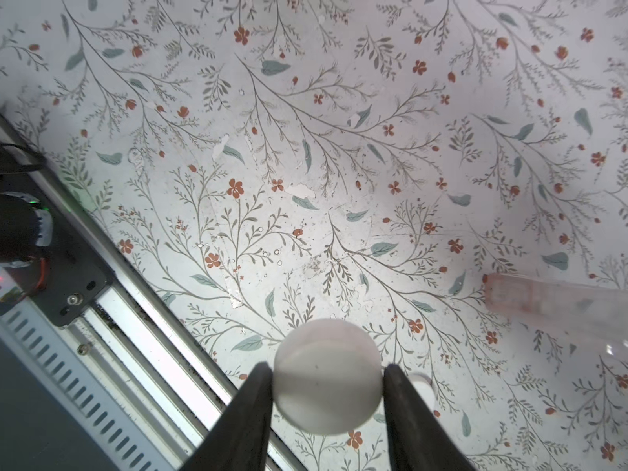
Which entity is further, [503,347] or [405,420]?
[503,347]

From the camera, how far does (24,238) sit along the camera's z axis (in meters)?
0.265

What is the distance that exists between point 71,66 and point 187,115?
0.444 ft

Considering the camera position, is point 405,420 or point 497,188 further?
point 497,188

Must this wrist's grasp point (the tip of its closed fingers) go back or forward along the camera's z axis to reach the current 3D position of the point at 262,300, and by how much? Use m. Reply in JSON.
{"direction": "forward", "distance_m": 0.197}

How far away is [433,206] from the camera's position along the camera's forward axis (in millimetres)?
294

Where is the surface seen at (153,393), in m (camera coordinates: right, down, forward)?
(-0.169, 0.156, 0.290)

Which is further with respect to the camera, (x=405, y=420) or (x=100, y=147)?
(x=100, y=147)

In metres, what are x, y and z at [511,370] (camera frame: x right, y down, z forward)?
(0.224, 0.142, 0.289)

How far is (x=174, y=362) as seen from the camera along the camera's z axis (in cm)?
29.1

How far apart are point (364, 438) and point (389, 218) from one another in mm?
227

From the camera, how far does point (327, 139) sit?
297 mm

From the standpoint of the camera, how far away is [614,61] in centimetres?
29.7

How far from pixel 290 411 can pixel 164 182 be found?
0.281 meters

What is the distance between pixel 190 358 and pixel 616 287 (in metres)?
0.488

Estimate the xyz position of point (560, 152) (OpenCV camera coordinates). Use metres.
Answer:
(0.292, -0.092, 0.294)

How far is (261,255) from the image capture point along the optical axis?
0.964 ft

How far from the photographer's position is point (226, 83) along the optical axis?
0.299 m

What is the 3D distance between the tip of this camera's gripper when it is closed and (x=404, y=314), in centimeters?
22.1

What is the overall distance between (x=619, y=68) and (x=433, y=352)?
391 mm

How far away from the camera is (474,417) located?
11.34 inches

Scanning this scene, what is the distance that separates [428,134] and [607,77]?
9.15 inches

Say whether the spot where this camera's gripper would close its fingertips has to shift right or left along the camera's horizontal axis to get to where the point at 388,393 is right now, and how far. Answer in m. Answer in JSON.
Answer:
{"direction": "right", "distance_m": 0.018}

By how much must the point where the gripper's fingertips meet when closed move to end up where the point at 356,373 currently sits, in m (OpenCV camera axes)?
(0.008, -0.007, -0.010)

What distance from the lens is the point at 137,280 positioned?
0.975 feet
